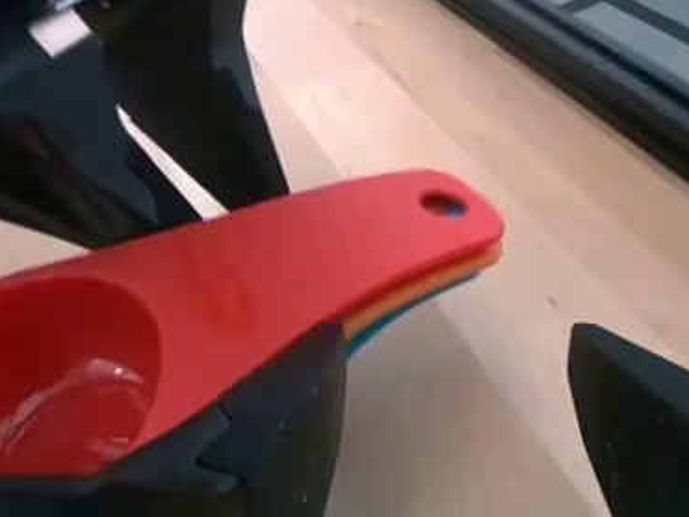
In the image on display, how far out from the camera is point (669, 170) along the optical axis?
7.81 inches

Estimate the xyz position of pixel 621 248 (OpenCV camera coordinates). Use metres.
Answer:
(0.088, -0.003, 0.182)

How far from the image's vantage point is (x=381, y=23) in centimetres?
30.4

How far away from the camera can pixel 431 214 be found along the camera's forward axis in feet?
0.429

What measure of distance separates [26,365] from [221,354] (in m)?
0.050

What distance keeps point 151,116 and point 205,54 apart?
0.029 meters

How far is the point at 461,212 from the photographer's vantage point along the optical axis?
0.135m

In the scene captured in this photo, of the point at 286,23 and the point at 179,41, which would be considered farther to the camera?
the point at 286,23

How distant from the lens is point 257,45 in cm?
31.4

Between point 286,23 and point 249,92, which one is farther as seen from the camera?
point 286,23

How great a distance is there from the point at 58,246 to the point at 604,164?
206 millimetres

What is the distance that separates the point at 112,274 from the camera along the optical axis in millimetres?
121

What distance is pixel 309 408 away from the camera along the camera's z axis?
0.080 m

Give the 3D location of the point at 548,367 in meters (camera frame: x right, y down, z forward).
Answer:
(0.057, 0.030, 0.161)

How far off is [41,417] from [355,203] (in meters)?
0.078

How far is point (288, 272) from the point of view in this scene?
0.117 metres

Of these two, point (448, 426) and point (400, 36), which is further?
point (400, 36)

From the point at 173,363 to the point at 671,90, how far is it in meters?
0.192

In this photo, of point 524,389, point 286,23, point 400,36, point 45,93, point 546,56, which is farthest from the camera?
point 286,23

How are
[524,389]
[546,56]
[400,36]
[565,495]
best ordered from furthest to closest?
1. [400,36]
2. [546,56]
3. [524,389]
4. [565,495]

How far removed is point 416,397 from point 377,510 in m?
0.032

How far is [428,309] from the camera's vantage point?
183 millimetres

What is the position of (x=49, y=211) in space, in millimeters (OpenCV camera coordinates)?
(-66, -11, 141)
